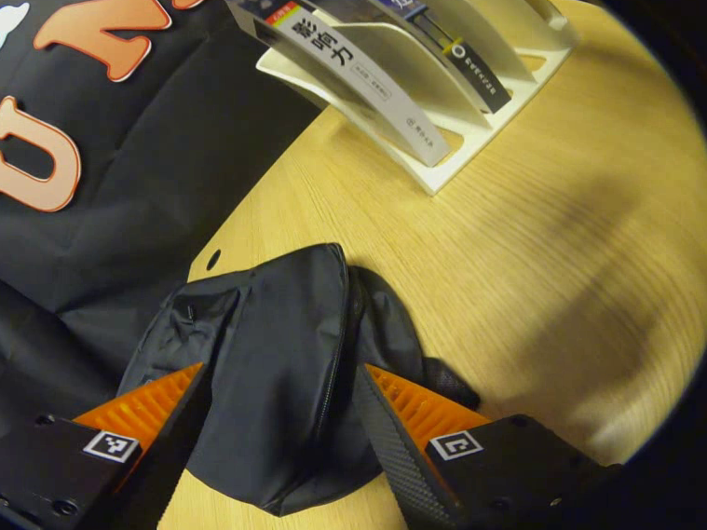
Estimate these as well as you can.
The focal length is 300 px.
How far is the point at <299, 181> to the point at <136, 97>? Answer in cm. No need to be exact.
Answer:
39
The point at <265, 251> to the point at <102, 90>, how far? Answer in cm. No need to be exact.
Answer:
50
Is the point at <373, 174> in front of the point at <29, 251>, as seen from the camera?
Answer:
yes
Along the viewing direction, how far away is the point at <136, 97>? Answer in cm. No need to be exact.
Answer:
37
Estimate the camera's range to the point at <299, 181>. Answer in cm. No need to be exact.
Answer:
47
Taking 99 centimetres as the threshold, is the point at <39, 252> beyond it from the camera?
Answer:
no
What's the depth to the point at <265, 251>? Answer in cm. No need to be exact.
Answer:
42
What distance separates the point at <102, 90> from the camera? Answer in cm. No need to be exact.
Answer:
32
